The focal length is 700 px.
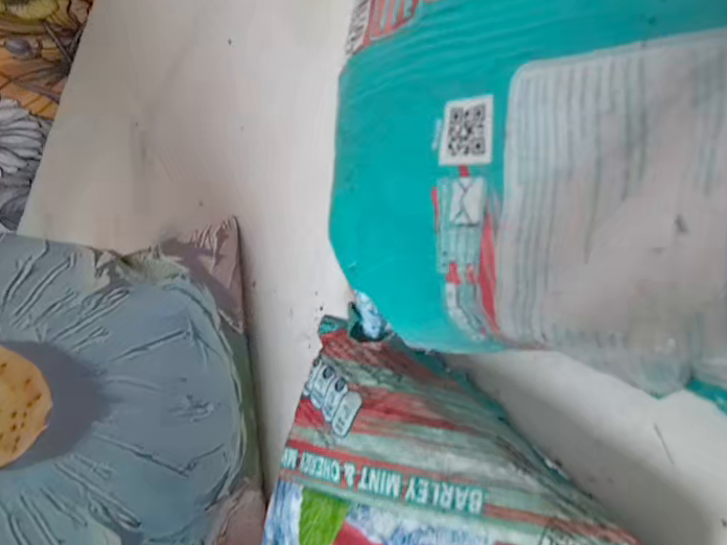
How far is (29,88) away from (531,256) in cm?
52.3

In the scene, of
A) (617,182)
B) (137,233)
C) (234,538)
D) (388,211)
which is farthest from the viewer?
(137,233)

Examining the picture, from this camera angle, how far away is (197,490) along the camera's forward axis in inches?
10.05

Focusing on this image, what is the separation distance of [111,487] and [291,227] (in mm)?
103

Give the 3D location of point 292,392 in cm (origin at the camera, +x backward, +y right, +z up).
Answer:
(-27.6, -2.5, -4.4)

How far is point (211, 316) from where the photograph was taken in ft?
0.91

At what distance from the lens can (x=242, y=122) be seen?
0.31 meters

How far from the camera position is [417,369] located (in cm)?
19.1

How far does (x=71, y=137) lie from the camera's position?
52.7cm

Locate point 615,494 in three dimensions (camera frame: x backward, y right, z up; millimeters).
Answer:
(-147, 56, -46)

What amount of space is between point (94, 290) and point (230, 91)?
0.354 ft

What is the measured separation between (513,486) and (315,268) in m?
0.13

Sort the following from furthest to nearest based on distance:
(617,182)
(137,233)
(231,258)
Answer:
(137,233), (231,258), (617,182)

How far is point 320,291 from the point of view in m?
0.26

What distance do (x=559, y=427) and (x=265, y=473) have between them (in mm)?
160

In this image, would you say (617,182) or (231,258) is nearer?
(617,182)

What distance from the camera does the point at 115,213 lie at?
45.7cm

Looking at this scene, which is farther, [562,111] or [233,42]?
[233,42]

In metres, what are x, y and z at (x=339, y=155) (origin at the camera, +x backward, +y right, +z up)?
(-0.177, -0.004, 0.026)

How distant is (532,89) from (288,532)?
139 mm

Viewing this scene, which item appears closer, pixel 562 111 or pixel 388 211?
pixel 562 111

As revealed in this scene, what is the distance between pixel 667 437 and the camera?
0.14m

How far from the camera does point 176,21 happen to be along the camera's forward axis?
0.37 metres
